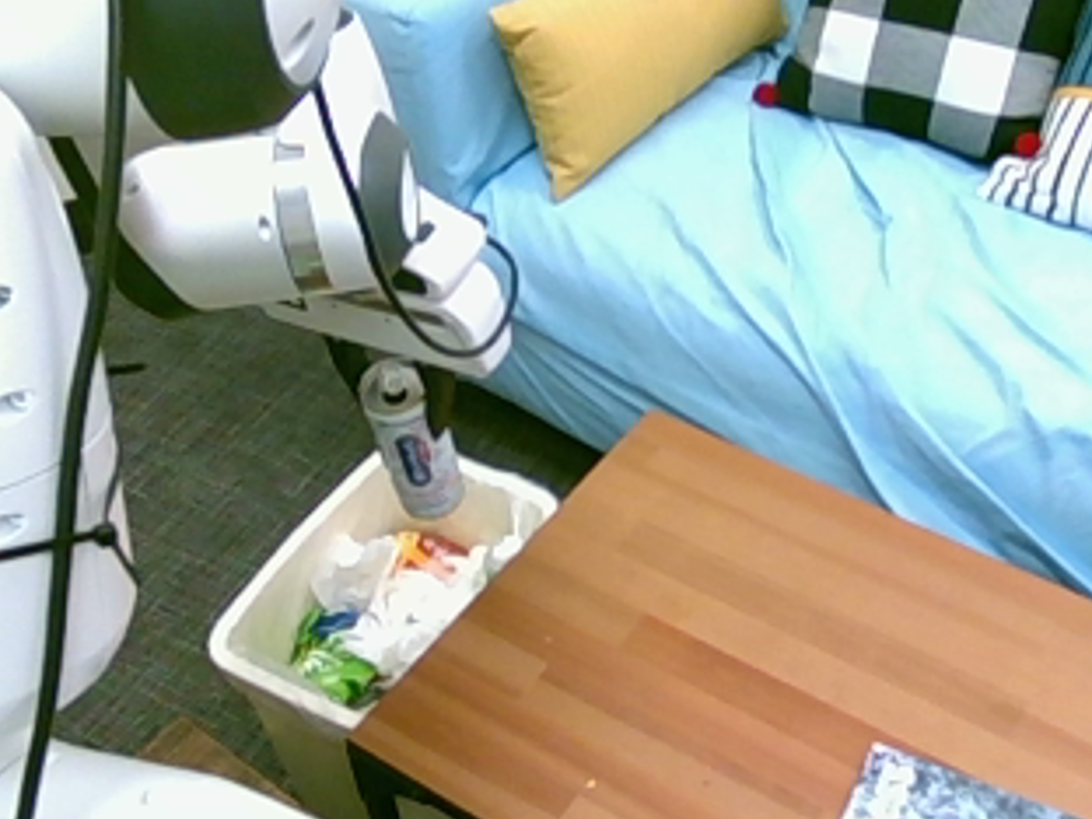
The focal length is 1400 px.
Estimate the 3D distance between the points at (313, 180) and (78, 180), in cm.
13.4
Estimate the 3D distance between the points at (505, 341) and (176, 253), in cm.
25.4
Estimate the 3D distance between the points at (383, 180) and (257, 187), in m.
0.069
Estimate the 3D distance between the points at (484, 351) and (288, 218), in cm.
20.1
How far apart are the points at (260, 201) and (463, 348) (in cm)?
20.9
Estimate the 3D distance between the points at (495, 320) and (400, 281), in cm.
7.3
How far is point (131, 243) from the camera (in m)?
0.757
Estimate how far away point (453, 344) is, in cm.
95.5
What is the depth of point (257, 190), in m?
0.776
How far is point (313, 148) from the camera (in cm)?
78.2
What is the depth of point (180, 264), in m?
0.781
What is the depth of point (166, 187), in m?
0.770
